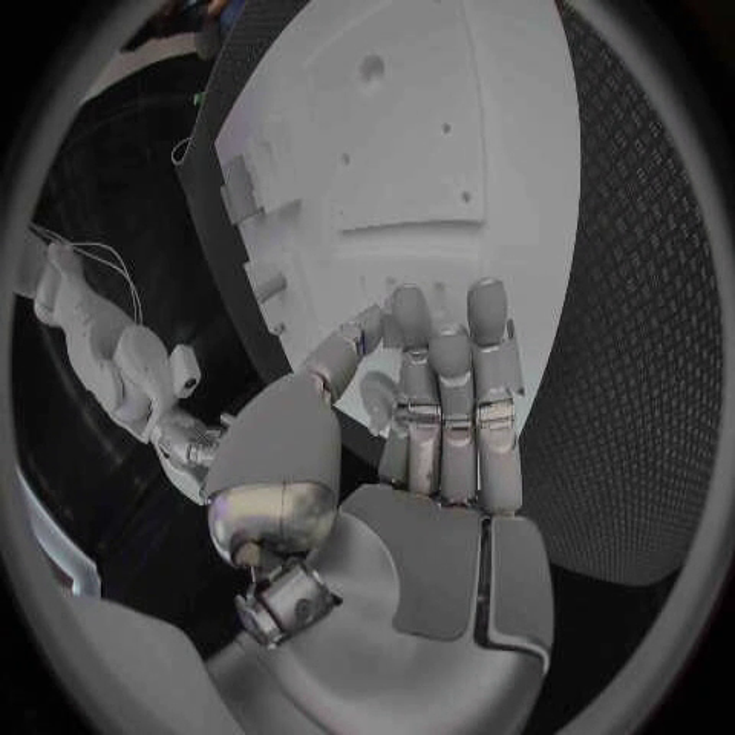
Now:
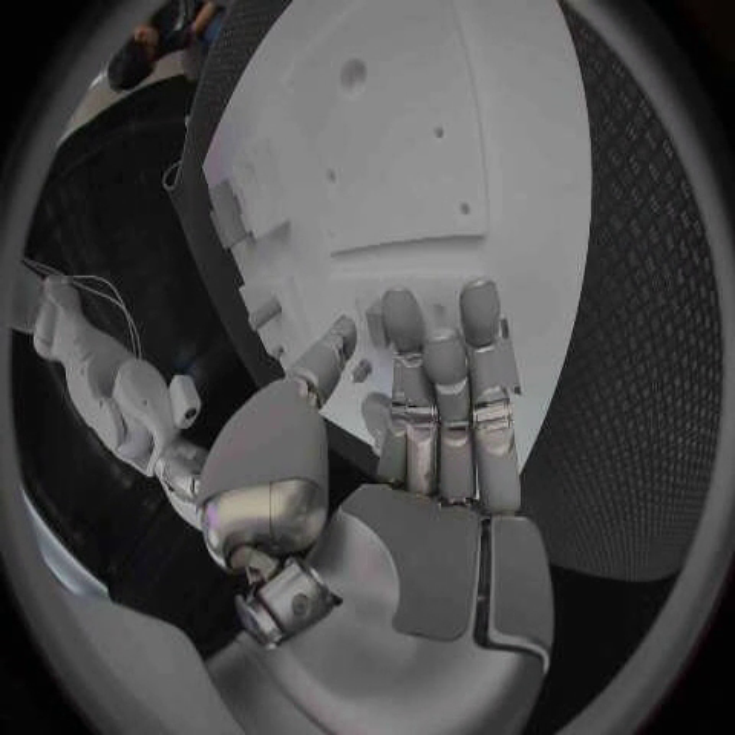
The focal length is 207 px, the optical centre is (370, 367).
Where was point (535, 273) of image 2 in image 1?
[528, 260]
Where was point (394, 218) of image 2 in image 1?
[401, 201]
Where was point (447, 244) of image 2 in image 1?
[449, 229]
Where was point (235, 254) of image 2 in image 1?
[242, 230]
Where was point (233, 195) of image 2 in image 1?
[246, 171]
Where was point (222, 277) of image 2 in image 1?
[226, 252]
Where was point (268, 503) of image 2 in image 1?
moved
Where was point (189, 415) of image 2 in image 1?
[188, 385]
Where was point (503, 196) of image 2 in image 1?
[501, 189]
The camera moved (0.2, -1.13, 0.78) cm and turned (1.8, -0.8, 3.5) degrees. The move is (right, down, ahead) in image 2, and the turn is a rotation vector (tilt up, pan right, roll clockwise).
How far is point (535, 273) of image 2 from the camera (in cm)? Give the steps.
In image 1: (528, 260)
Lens distortion: too large to triangulate
Depth: about 8.0 cm
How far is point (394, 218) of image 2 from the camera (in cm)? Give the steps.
In image 1: (401, 201)
Lens distortion: too large to triangulate
Depth: about 10.3 cm
